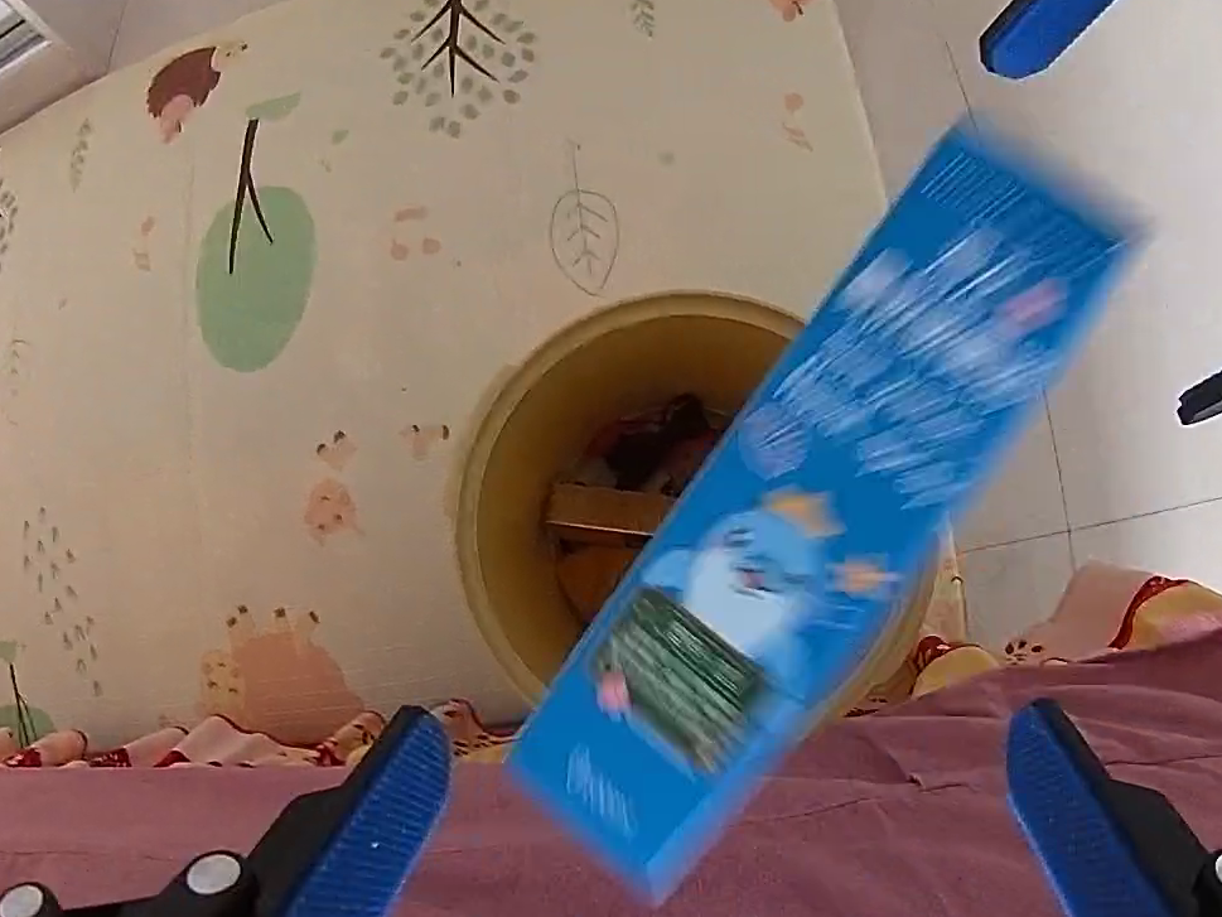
Pushing the long blue carton near x=776, y=570 to the yellow round bin near x=622, y=360 moves it, in depth from the camera, farther
The way the long blue carton near x=776, y=570 must go, vertically in the frame, to land at the yellow round bin near x=622, y=360 is up.
